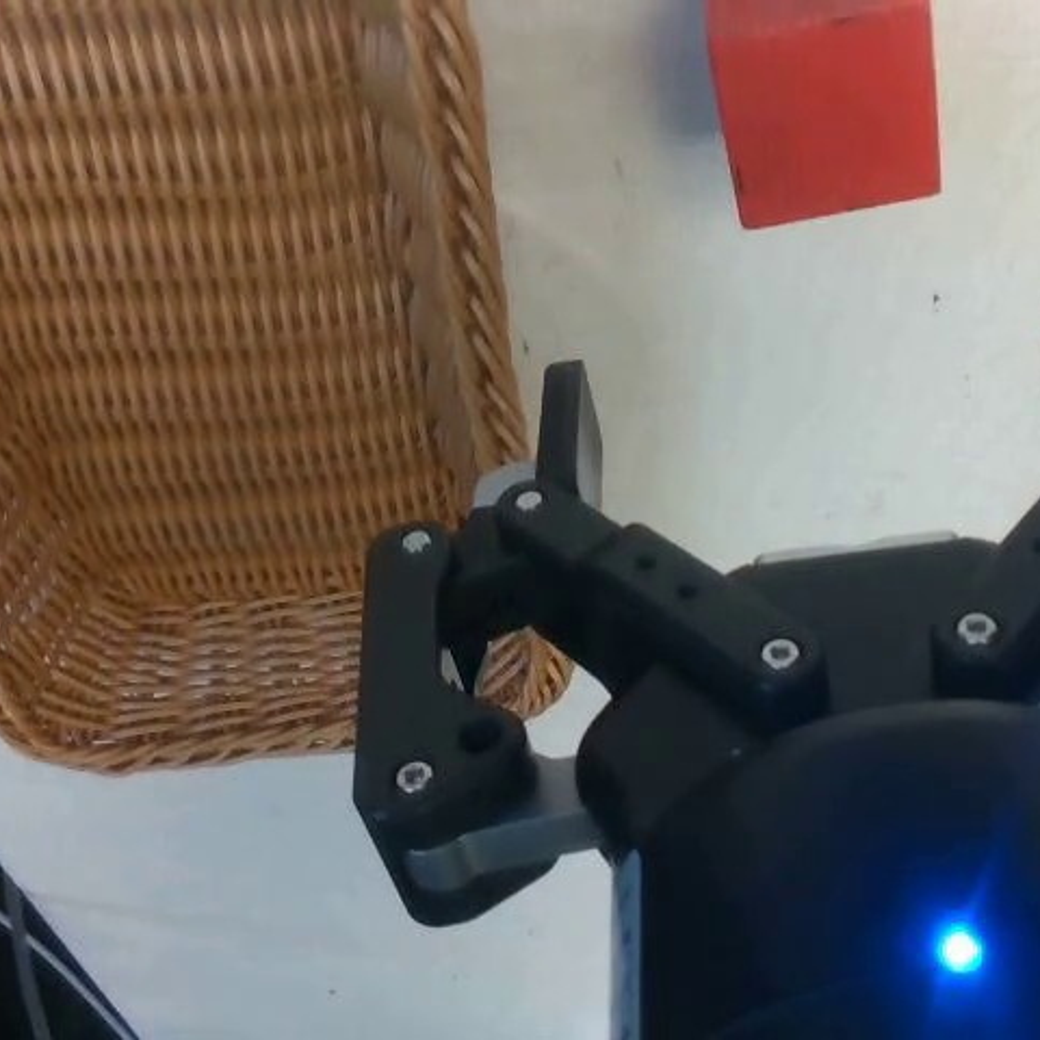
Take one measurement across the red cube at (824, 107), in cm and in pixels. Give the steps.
Physical size: about 4.8 cm
Endpoints: (722, 114), (934, 101)
Apparent size = sqrt((934 - 722)^2 + (114 - 101)^2) = 212 px
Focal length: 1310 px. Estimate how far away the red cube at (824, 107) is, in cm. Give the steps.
Distance = focal length * physical size / apparent size = 1310 * 4.8 / 212 = 29.7 cm
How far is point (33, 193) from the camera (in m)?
0.358
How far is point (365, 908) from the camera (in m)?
0.656
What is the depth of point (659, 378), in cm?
41.9
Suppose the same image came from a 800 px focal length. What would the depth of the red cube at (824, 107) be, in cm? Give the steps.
Distance = focal length * physical size / apparent size = 800 * 4.8 / 212 = 18.1 cm
